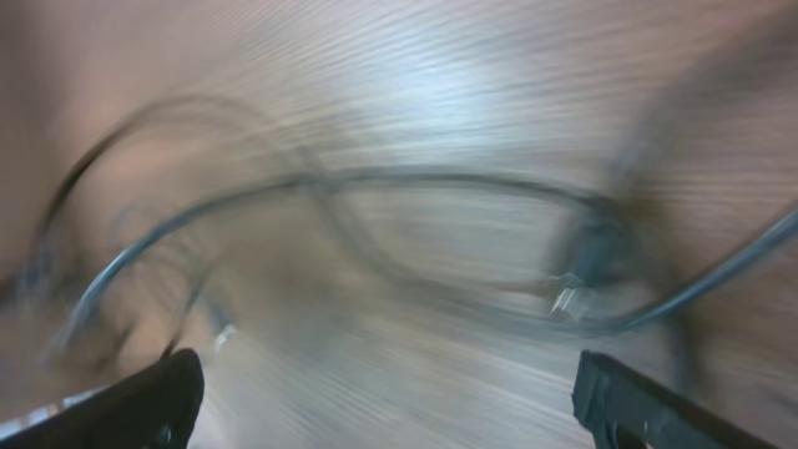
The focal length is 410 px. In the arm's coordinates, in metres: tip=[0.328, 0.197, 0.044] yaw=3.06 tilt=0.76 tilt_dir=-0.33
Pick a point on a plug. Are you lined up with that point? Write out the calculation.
Plug: pixel (576, 289)
Spot straight below the gripper: (506, 299)
Error right in the picture ≈ 0.021 m
Error up in the picture ≈ 0.010 m
Picture right, in the arm's axes = (cos(yaw), sin(yaw)) = (cos(3.06), sin(3.06)) = (-0.997, 0.082)
Picture up, in the arm's axes = (-sin(yaw), cos(yaw)) = (-0.082, -0.997)
Move = error right · picture right + error up · picture up = 0.021 · (-0.997, 0.082) + 0.010 · (-0.082, -0.997) = (-0.022, -0.008) m
Goal = tip + move = (0.328, 0.197) + (-0.022, -0.008) = (0.306, 0.189) m
Distance to move = √((-0.022)² + (-0.008)²) = 0.023 m
Lined up (within 0.02 m)? 0.023 ≥ 0.02, so no
